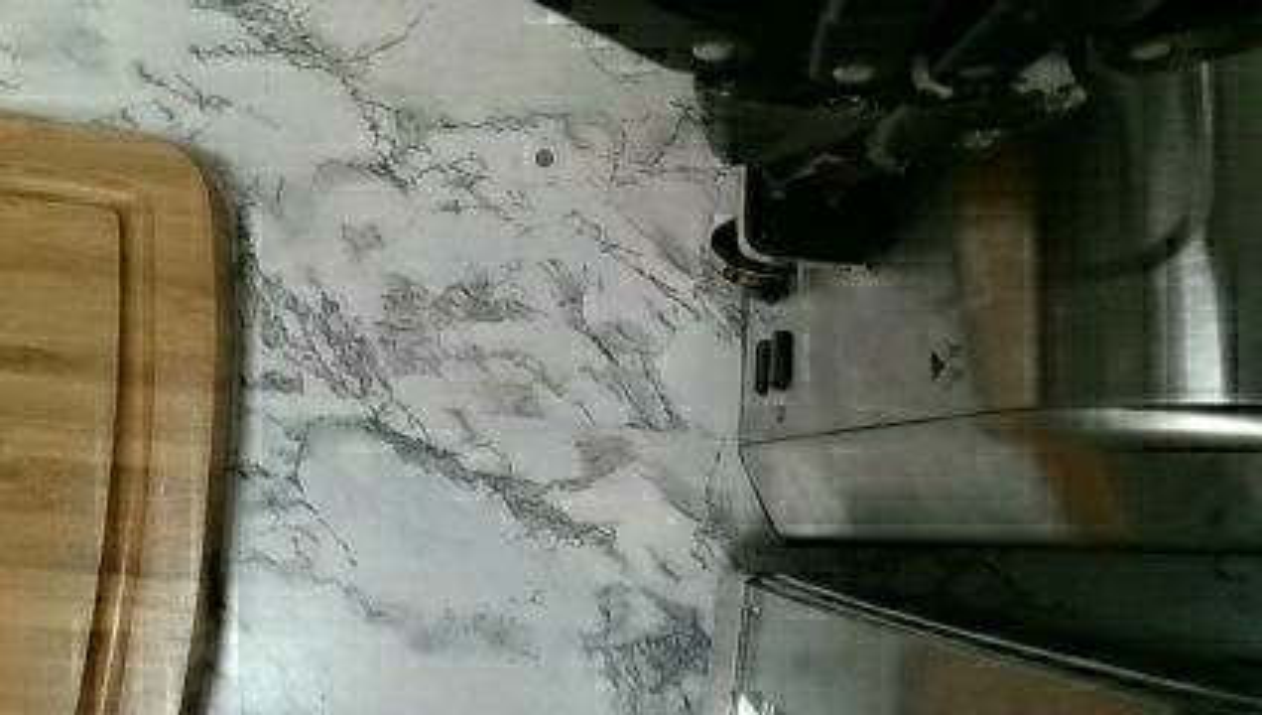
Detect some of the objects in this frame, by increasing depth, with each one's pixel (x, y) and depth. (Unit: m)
- silver metal toaster: [1058, 338]; 0.151 m
- wooden cutting board: [117, 287]; 0.261 m

